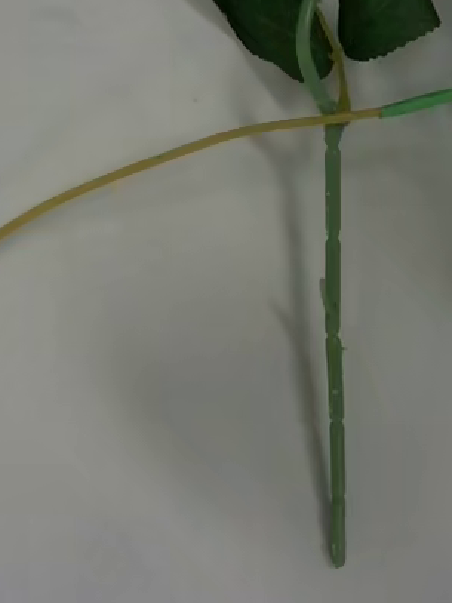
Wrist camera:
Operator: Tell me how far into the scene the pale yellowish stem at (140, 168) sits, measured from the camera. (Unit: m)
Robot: 0.187 m.
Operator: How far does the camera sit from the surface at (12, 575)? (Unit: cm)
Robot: 20.0 cm.
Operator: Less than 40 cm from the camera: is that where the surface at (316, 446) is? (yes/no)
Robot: Yes.
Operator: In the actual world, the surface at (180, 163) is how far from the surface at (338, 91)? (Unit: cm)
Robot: 6.4 cm.
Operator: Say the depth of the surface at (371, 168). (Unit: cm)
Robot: 21.2 cm.
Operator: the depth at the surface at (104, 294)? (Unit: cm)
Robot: 19.2 cm.
